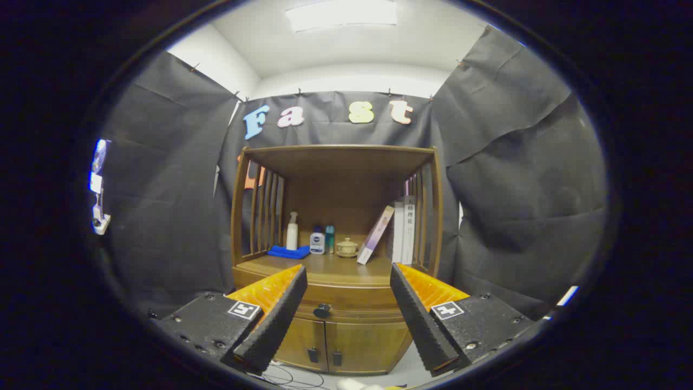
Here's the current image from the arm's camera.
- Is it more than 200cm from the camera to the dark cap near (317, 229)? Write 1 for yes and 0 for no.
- 0
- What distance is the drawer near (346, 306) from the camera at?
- About 35.6cm.
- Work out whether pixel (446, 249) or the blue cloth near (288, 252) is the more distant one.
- Pixel (446, 249).
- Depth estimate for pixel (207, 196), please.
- About 99.1cm.
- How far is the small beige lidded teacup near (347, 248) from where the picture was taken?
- About 64.9cm.
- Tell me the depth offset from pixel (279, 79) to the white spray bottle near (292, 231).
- About -79.5cm.
